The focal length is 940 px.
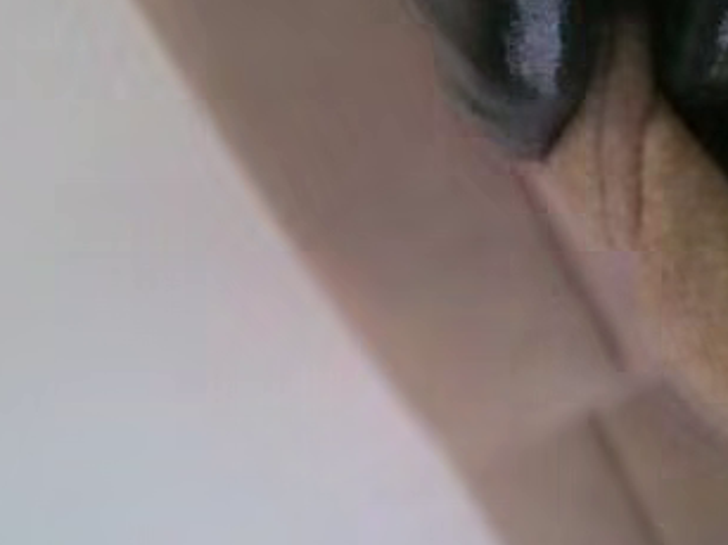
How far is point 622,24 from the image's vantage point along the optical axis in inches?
2.96

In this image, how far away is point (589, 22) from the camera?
0.068 m

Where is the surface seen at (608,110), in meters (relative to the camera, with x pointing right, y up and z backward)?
(0.021, 0.014, -0.078)

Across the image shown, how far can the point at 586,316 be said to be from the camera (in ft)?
2.797

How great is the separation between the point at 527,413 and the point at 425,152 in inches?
10.27

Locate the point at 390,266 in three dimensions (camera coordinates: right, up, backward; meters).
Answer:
(0.024, 0.006, -0.834)

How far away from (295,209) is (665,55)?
76.0 centimetres

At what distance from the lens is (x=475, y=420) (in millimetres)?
877

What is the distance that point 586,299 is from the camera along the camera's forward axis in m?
0.848

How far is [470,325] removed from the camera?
0.848 m

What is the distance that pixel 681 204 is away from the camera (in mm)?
77

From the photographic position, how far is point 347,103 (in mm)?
808

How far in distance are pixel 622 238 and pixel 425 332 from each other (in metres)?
0.770

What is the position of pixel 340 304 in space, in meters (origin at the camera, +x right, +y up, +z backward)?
(-0.018, -0.027, -0.845)

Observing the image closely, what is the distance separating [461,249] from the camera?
82.9cm
